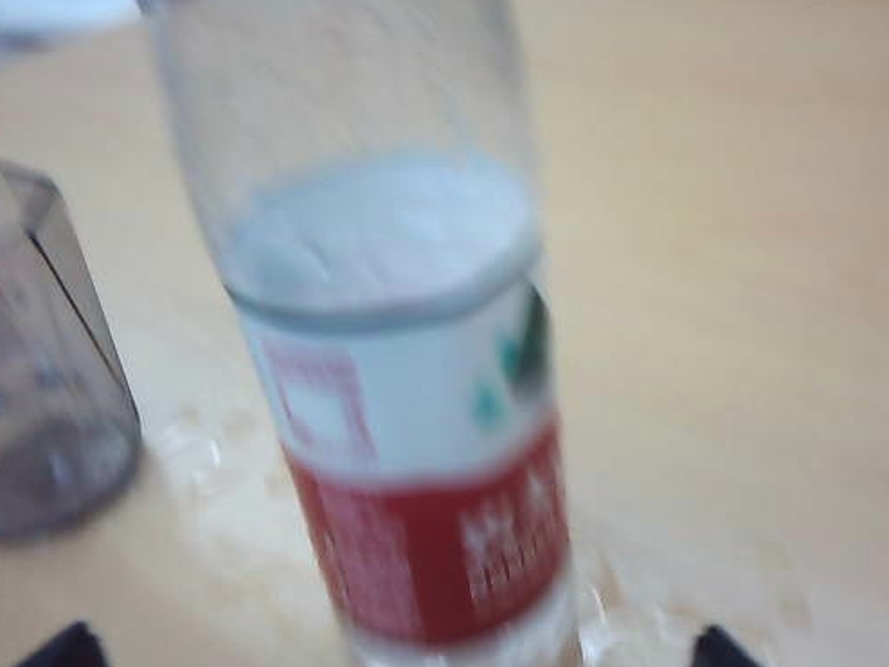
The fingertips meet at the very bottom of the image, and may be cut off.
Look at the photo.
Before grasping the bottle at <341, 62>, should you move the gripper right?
no
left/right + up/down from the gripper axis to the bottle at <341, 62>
left: 13mm; up: 53mm
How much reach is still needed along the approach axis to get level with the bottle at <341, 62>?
64mm
